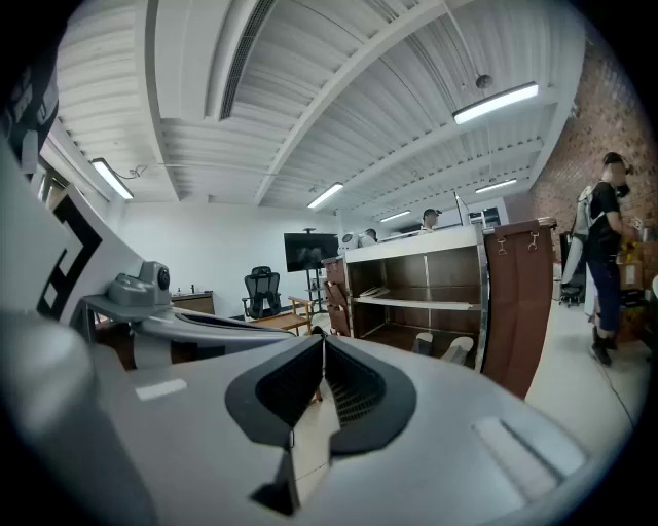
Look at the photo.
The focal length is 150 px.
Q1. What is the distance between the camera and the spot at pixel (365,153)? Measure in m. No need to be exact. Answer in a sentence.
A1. The distance between the lens and the spot at pixel (365,153) is 2.4 meters.

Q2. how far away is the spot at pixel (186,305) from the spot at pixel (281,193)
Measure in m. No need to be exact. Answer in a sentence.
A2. The 3D distance between the spot at pixel (281,193) and the spot at pixel (186,305) comes to 3.1 meters.

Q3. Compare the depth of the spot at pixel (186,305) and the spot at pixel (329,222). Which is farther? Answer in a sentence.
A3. In terms of distance to the camera, between the spot at pixel (186,305) and the spot at pixel (329,222) the larger belongs to the spot at pixel (329,222).

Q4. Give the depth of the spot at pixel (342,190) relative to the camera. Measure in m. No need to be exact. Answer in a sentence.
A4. The camera sees the spot at pixel (342,190) at a depth of 3.6 meters.

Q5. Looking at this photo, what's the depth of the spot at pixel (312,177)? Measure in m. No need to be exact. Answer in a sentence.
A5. From where the picture was taken, the spot at pixel (312,177) is about 3.0 meters away.

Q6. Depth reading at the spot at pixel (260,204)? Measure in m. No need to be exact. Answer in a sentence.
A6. The distance from the camera to the spot at pixel (260,204) is 3.6 meters.

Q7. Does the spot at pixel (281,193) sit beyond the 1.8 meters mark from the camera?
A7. yes

